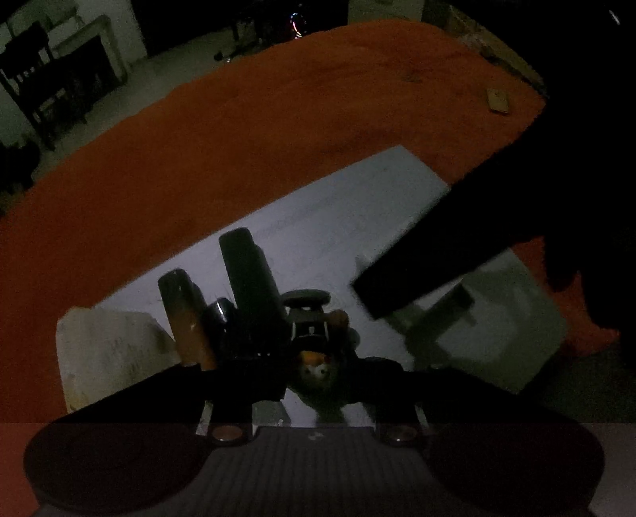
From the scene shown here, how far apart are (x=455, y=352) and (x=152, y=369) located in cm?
20.8

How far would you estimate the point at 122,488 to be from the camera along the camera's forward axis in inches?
1.38

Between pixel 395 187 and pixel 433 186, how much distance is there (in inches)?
1.47

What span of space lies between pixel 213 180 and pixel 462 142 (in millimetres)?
326

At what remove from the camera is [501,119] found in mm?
363

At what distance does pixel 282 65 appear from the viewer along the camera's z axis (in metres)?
0.447

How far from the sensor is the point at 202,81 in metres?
0.449

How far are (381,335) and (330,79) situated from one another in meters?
0.423

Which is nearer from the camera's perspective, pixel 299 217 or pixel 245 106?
pixel 299 217

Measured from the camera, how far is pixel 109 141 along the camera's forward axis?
0.399 meters

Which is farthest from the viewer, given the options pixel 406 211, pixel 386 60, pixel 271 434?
pixel 386 60

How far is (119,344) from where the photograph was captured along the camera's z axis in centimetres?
15.7

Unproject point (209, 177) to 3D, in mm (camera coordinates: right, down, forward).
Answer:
(-129, -119, 328)

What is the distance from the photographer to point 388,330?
0.203 m

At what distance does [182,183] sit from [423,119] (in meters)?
0.334

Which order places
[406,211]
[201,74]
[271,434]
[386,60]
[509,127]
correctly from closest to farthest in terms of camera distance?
[271,434], [406,211], [509,127], [386,60], [201,74]

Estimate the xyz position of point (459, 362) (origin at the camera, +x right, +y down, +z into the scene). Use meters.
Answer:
(0.102, 0.061, 0.188)

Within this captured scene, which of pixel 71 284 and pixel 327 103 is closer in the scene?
pixel 71 284

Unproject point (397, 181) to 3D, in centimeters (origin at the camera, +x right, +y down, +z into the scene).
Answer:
(7.6, -8.9, 26.2)

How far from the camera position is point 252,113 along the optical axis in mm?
382

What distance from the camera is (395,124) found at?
35.3 centimetres

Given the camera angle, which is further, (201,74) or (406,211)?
(201,74)
